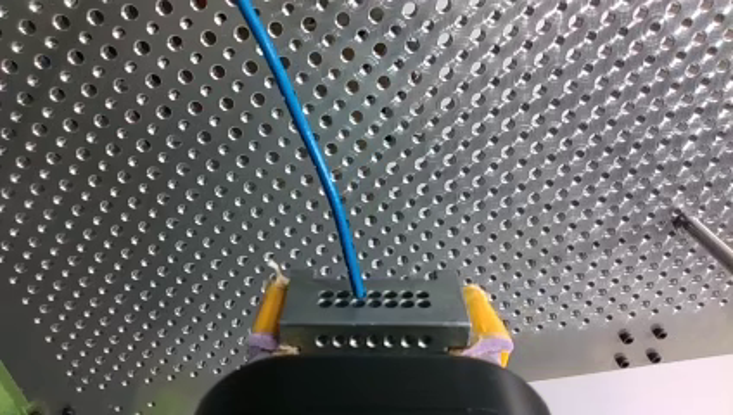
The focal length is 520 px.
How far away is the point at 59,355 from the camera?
1.423 ft

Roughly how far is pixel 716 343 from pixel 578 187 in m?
0.233

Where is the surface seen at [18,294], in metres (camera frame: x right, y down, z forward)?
(-0.266, 0.055, 0.396)

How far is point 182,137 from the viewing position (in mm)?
339

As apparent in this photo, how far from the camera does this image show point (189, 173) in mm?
353

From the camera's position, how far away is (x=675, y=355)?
478mm

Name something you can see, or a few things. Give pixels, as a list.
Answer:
- grey metal connector block (372, 320)
- blue cable (322, 170)

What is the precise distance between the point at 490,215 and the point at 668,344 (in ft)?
0.747

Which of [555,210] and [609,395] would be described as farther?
[609,395]

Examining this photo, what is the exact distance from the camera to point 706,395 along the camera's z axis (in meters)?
0.526

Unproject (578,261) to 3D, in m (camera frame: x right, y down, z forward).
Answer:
(0.166, 0.032, 0.415)

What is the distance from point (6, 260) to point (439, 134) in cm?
32.5

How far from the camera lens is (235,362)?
447 millimetres

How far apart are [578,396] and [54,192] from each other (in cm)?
48.3

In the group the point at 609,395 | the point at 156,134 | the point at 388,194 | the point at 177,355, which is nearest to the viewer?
the point at 156,134

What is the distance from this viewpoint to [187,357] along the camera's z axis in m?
0.444

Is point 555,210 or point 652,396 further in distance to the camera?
point 652,396

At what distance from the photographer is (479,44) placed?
321 mm
